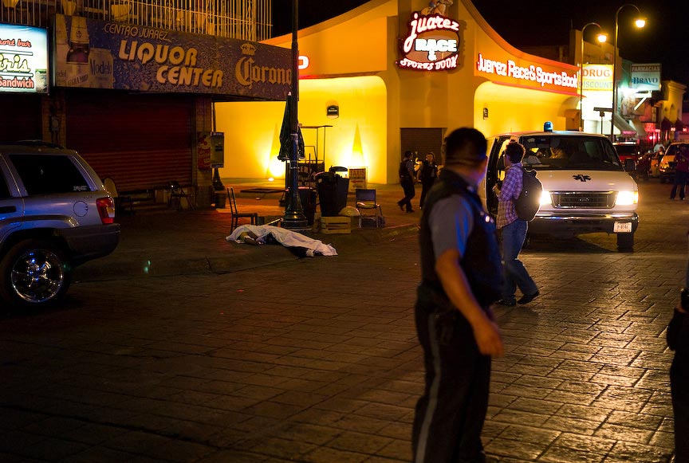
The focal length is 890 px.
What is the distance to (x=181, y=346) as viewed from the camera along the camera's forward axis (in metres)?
8.31

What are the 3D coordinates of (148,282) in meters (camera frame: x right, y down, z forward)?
(-2.73, 0.71, 12.40)

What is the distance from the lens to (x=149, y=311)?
10117mm

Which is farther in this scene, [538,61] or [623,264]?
[538,61]

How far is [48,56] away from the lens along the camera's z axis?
1684cm

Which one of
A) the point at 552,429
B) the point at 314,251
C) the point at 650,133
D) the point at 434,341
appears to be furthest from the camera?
the point at 650,133

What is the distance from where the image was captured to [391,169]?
34.6 meters

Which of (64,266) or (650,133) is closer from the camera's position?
(64,266)

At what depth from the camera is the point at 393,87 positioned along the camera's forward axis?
34.1 meters

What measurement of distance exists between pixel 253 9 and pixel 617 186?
11.3 meters

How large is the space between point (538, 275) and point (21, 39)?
407 inches

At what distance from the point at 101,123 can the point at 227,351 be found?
12.7 metres

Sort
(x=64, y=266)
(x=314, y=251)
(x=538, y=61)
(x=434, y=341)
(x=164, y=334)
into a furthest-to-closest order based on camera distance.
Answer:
1. (x=538, y=61)
2. (x=314, y=251)
3. (x=64, y=266)
4. (x=164, y=334)
5. (x=434, y=341)

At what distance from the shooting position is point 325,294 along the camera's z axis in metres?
11.2

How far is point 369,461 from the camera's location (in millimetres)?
5219

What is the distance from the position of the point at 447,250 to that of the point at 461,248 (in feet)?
0.26

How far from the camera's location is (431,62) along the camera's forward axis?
33.4 meters

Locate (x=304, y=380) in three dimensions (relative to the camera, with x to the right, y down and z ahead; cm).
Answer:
(-32, 118, 706)

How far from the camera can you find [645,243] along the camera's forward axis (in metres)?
16.9

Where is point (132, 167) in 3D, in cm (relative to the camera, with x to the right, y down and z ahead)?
(-487, -147, 2047)

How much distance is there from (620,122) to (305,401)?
195 ft

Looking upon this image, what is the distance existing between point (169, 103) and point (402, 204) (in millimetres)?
6438

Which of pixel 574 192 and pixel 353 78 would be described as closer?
pixel 574 192
